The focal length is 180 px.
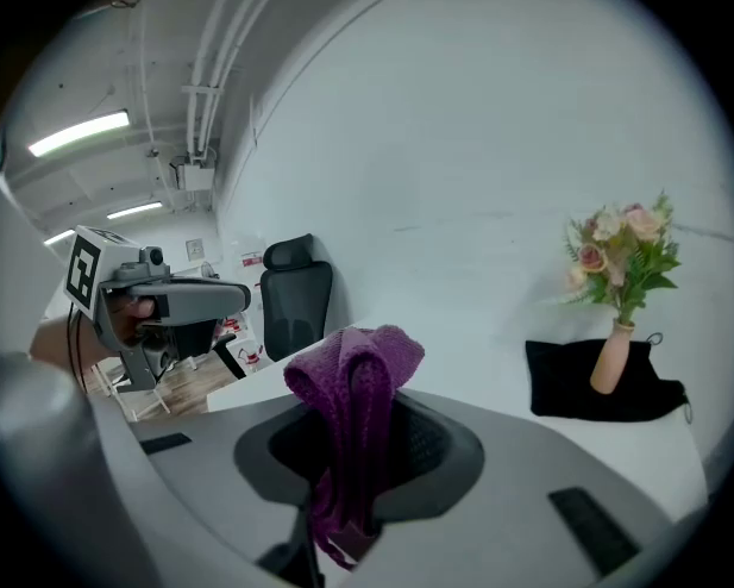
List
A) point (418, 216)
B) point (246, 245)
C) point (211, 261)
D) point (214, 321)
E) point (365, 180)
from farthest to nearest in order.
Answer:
1. point (211, 261)
2. point (246, 245)
3. point (365, 180)
4. point (418, 216)
5. point (214, 321)

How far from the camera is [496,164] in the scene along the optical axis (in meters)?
0.306

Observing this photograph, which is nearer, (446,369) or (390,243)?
(446,369)

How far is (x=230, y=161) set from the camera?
70.04 inches

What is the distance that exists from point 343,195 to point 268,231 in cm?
93.6

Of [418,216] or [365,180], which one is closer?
[418,216]

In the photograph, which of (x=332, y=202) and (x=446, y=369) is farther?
(x=332, y=202)

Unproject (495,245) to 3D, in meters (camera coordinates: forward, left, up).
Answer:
(0.368, -0.304, 0.115)

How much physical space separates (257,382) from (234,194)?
2.574 m

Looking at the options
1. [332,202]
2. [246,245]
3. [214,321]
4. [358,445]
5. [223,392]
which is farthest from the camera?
[246,245]

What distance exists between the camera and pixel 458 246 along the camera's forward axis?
43.2 cm

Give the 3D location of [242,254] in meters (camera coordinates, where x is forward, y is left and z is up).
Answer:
(1.284, 1.020, 0.328)

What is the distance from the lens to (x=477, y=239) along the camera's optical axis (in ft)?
1.288

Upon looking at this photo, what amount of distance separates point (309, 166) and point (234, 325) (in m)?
1.721

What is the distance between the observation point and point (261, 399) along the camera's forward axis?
315mm

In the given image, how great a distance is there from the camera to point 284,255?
90.1 cm

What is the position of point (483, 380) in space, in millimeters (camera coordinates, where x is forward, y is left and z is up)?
(292, -225, -166)

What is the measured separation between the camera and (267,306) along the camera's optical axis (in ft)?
3.168

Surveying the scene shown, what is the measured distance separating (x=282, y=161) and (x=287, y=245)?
55.4 cm

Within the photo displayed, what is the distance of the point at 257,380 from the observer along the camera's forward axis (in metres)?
0.378

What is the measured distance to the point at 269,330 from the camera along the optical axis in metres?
0.952

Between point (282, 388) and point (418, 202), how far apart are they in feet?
1.915

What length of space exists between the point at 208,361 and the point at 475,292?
301.2 centimetres
